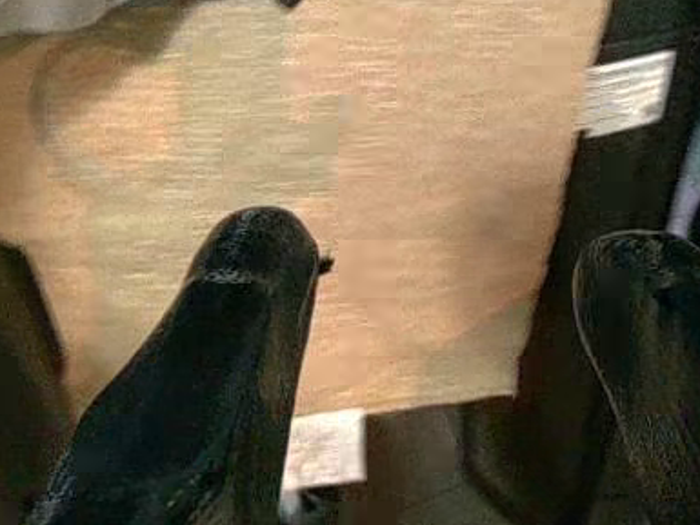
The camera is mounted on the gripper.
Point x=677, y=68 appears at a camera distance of 0.37 meters.
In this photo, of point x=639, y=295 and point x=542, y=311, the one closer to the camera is point x=639, y=295.
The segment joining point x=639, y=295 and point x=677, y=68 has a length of 0.34 meters.
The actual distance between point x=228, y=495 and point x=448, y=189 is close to 0.35 meters.
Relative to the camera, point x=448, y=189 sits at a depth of 0.40 meters.
